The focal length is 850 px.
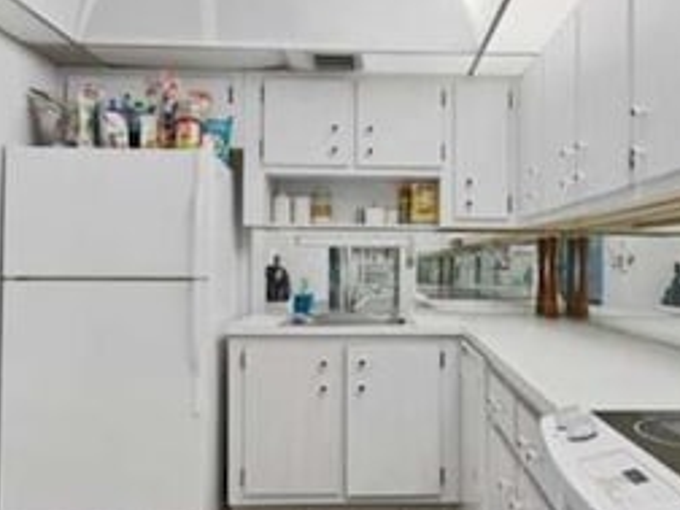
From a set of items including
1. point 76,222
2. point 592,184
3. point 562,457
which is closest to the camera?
point 562,457

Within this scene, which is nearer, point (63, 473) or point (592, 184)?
point (592, 184)

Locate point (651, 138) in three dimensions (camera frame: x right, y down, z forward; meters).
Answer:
(0.76, -0.28, 2.00)

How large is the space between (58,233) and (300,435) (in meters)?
1.34

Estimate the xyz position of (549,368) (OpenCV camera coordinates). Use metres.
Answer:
(0.59, 0.31, 2.38)

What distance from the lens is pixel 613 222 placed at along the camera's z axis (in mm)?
3277

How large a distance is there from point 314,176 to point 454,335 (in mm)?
1192

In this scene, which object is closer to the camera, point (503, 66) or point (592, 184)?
point (592, 184)

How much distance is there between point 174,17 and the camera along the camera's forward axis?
3.71m

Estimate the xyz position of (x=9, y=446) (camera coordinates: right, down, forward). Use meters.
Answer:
(-1.31, 0.76, 3.62)

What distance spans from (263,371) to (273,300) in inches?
28.1

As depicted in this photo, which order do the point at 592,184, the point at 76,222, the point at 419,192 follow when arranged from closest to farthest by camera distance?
the point at 592,184, the point at 76,222, the point at 419,192

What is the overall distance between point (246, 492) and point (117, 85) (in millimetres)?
2057

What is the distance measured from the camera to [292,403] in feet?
12.7

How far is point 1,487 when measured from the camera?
11.9 feet

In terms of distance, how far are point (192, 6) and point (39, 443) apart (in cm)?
192

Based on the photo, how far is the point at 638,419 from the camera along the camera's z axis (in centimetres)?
168

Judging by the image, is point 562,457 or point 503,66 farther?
point 503,66

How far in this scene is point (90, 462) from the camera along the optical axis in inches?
143

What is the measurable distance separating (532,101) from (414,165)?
81cm

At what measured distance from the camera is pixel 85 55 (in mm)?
4016

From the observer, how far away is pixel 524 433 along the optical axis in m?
2.21

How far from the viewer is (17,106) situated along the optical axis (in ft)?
12.4
